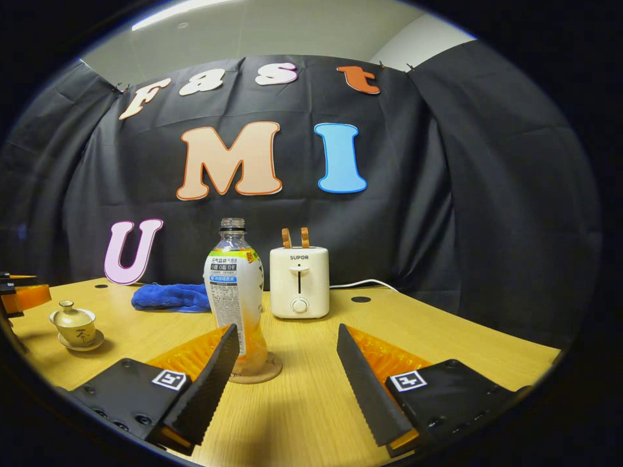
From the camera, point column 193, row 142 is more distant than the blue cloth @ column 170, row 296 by 29.2cm.
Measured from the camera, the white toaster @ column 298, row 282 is 39.7cm away.
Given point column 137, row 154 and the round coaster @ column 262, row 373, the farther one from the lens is point column 137, row 154.
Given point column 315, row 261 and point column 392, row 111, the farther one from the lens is point column 392, row 111.
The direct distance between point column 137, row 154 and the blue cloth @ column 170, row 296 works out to 82.8cm.
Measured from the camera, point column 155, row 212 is 66.1cm away.
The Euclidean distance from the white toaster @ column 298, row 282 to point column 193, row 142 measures 75.1cm.
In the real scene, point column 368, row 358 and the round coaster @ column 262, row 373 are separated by 17.8cm, point to point.
